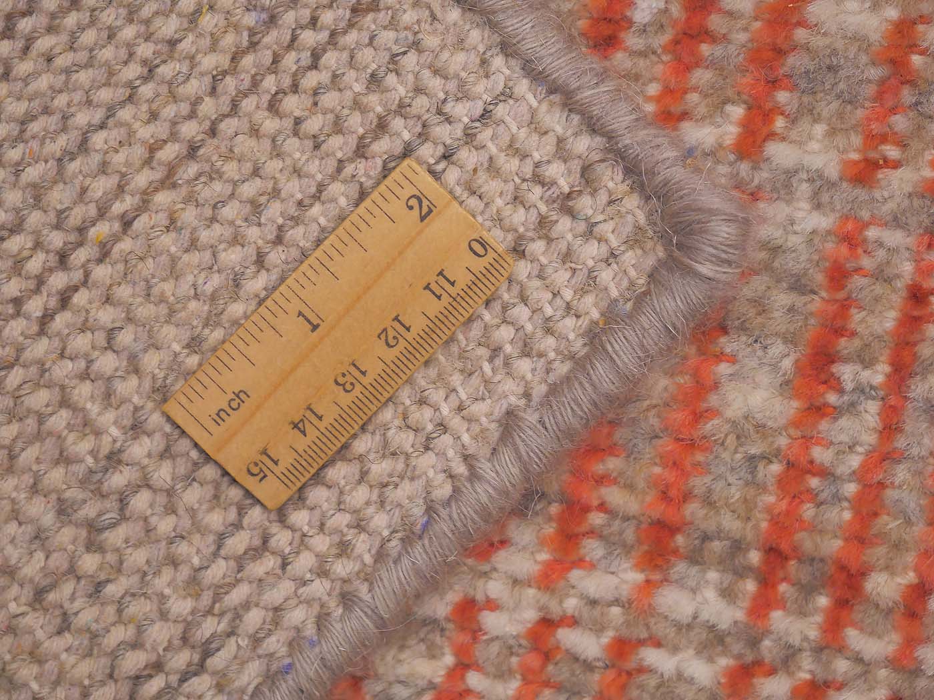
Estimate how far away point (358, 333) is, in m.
0.514
